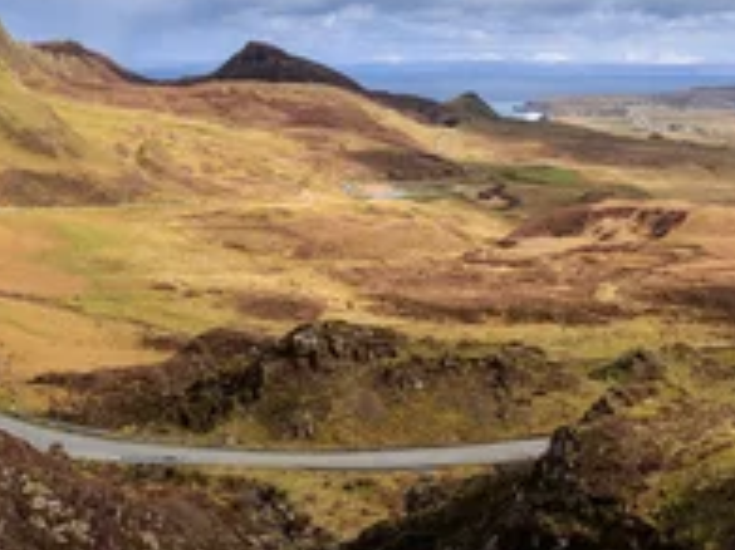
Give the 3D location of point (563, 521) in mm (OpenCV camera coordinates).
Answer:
(7648, 9719, 52925)

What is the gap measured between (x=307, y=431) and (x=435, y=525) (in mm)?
21512

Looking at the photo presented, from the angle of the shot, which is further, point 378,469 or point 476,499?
point 378,469

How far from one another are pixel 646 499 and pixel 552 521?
3981mm

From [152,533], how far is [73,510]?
13.4 feet

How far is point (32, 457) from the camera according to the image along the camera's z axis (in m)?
46.0

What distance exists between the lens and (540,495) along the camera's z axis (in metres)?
54.5

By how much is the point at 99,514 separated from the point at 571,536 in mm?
20052

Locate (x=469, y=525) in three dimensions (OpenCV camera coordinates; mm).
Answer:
(4321, 10870, 57943)

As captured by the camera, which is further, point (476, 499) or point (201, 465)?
point (201, 465)

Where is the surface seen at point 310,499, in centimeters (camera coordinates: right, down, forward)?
(-301, 1146, 6748)

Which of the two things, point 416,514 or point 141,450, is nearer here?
point 416,514

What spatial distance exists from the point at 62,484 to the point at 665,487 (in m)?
23.2

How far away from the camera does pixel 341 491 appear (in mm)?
68592

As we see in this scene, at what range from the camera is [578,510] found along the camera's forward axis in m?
52.8

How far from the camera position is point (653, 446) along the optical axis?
5506 centimetres

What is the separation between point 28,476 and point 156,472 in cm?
3047

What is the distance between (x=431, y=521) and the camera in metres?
59.0

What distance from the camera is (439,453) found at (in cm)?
7669

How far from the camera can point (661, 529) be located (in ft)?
163

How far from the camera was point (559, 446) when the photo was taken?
182 ft
